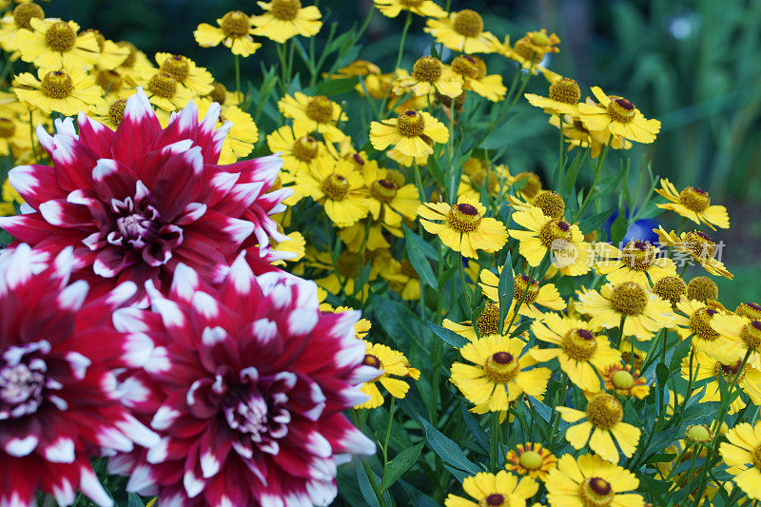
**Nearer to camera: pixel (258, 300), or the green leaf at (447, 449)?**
Pixel (258, 300)

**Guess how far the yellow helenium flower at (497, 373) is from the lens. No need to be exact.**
About 0.56 m

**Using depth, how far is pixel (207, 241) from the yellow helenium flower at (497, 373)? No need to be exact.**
About 0.16 m

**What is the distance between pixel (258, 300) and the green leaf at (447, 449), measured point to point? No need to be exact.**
About 0.15 m

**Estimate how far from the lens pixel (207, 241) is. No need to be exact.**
About 0.51 m

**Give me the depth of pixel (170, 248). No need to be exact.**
About 0.50 m

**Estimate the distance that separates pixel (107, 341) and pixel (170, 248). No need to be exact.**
About 0.06 m

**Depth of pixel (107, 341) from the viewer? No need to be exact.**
About 0.46 m

